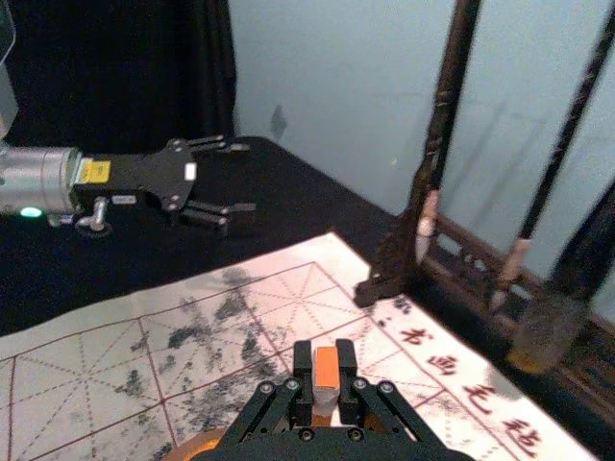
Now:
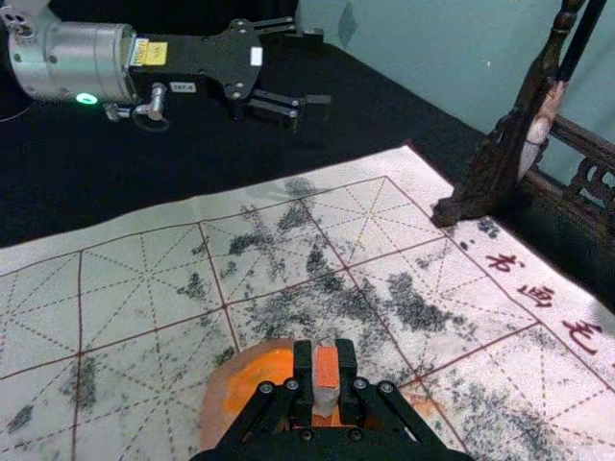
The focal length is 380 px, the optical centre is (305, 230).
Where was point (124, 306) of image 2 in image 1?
[59, 412]
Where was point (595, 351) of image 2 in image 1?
[490, 412]
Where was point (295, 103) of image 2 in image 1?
[224, 211]
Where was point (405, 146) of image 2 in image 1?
[330, 233]
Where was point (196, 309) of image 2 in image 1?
[134, 407]
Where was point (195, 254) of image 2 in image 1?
[134, 351]
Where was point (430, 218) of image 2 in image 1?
[352, 300]
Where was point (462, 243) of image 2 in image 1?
[380, 321]
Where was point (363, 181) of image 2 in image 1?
[293, 267]
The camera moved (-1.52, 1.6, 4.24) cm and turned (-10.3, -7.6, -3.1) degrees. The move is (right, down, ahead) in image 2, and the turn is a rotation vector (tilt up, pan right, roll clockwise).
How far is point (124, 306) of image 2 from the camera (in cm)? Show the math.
In image 1: (59, 412)
Lens distortion: small
Corrected for the turn = (59, 412) rotated by (10.3, 7.6, 3.1) degrees = (131, 314)
Shift in y = 314 - 306 = 8 px, too small to triangulate
Depth ≈ 27.5 cm
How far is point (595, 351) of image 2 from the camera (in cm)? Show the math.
In image 1: (490, 412)
Lens distortion: small
Corrected for the turn = (490, 412) rotated by (10.3, 7.6, 3.1) degrees = (532, 355)
Shift in x = 532 - 595 = -63 px
Pixels from centre = 532 - 305 = 227 px
Depth = (focal length × move right - pixels from centre × move ahead) / shift = (380 × (-1.52) - 227 × 4.24) / (-63) = (-577.6 - 962.48) / (-63) = -1540.08 / (-63) = 24.4 cm
